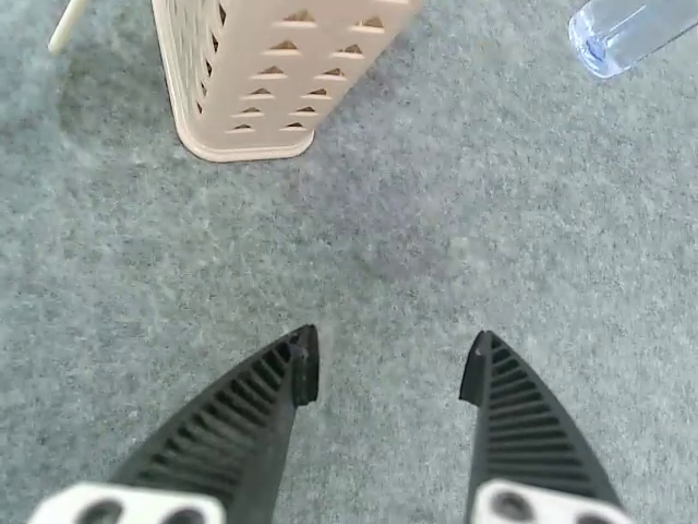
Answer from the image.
Judging from the image, how far is the basket @ (272, 75) from the bottle @ (627, 34)? My estimate is 31.5 cm.
Judging from the image, how far is the spot at (573, 259) from the spot at (474, 258)? My estimate is 8.5 cm.
Judging from the image, how far is the spot at (43, 80) from the spot at (411, 134)? My estimate is 19.4 cm.
